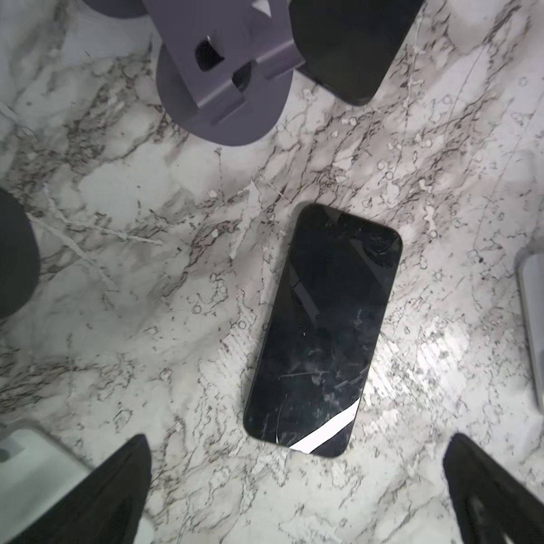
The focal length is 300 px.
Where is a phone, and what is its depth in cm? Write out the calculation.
Location: (344, 252)
Edge pixels: (289, 447), (354, 216)
Size in pixels = sqrt((354 - 289)^2 + (447 - 216)^2) = 240 px
Actual size: about 14.7 cm
Distance from the camera = focal length * actual size / size in pixels = 300 * 14.7 / 240 = 18.4 cm
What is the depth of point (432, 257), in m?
0.21
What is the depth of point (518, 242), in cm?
20.9
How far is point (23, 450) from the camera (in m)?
0.19
